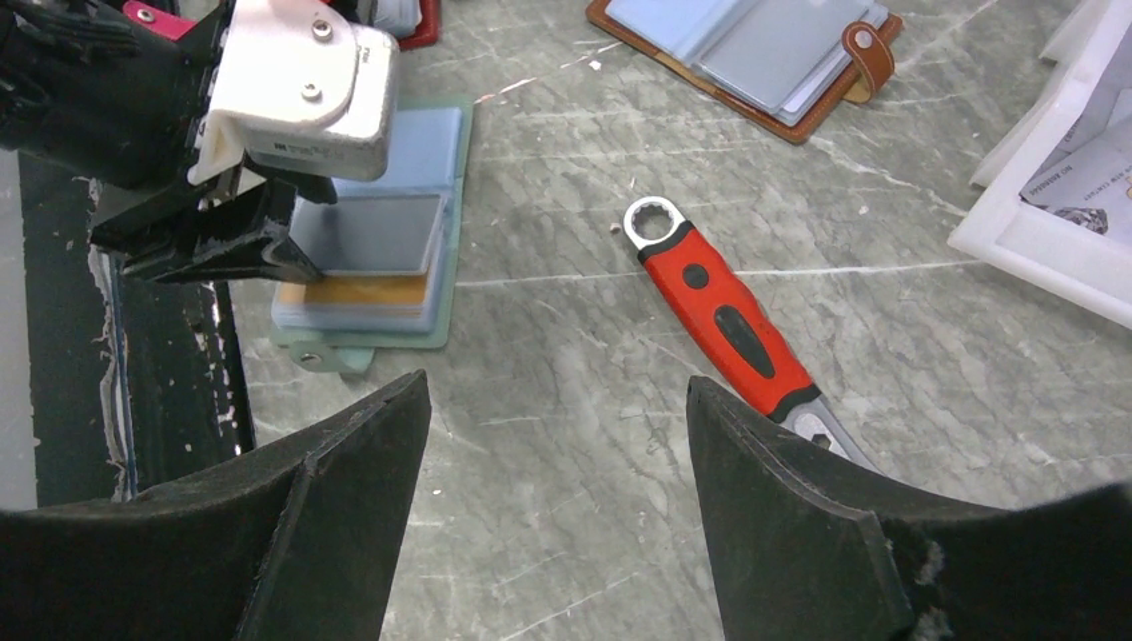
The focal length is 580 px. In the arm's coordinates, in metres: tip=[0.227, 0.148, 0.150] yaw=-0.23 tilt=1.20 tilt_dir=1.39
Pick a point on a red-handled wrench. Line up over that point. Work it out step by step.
Red-handled wrench: pixel (713, 303)
Going straight down, the gripper lands at: (605, 450)
Offset right in the picture ≈ 0.055 m
Offset up in the picture ≈ 0.067 m
Picture right, in the arm's axes = (cos(yaw), sin(yaw)) = (cos(-0.23), sin(-0.23)) = (0.974, -0.228)
Picture up, in the arm's axes = (-sin(yaw), cos(yaw)) = (0.228, 0.974)
Move = offset right × picture right + offset up × picture up = 0.055 × (0.974, -0.228) + 0.067 × (0.228, 0.974) = (0.069, 0.053) m
Target = tip + move = (0.227, 0.148) + (0.069, 0.053) = (0.296, 0.201) m
Distance to move = √(0.069² + 0.053²) = 0.087 m
Lined up already (within 0.02 m)? 0.087 ≥ 0.02, so no
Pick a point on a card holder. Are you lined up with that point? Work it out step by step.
Card holder: pixel (867, 40)
Going straight down, the gripper lands at: (605, 450)
Offset right in the picture ≈ 0.143 m
Offset up in the picture ≈ 0.203 m
Picture right, in the arm's axes = (cos(yaw), sin(yaw)) = (cos(-0.23), sin(-0.23)) = (0.974, -0.228)
Picture up, in the arm's axes = (-sin(yaw), cos(yaw)) = (0.228, 0.974)
Move = offset right × picture right + offset up × picture up = 0.143 × (0.974, -0.228) + 0.203 × (0.228, 0.974) = (0.186, 0.165) m
Target = tip + move = (0.227, 0.148) + (0.186, 0.165) = (0.413, 0.313) m
Distance to move = √(0.186² + 0.165²) = 0.249 m
Lined up (within 0.02 m)? 0.249 ≥ 0.02, so no
